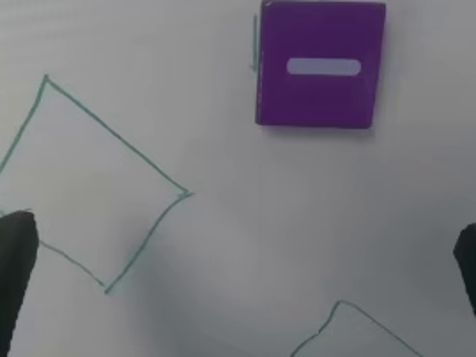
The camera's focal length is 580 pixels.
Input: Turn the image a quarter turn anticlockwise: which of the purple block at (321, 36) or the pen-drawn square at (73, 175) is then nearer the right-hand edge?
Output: the pen-drawn square
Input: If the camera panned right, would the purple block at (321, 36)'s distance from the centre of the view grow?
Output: no
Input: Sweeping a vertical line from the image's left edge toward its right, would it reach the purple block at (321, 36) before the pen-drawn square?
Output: no
